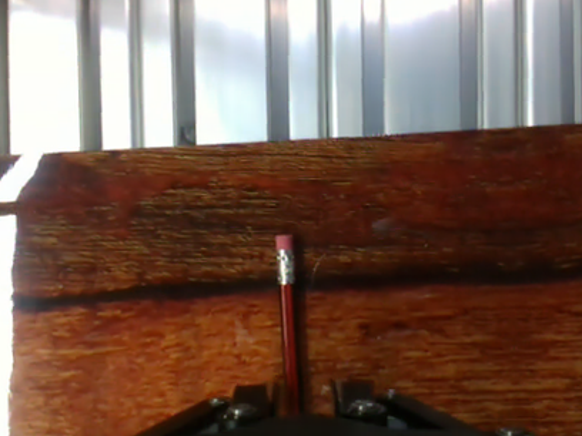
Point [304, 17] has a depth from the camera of 10.5 inches.
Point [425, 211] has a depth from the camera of 10.2 inches.
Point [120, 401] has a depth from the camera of 10.7 inches.
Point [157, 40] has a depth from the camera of 10.7 inches.
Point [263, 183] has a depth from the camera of 10.5 inches.
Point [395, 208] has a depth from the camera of 10.3 inches.
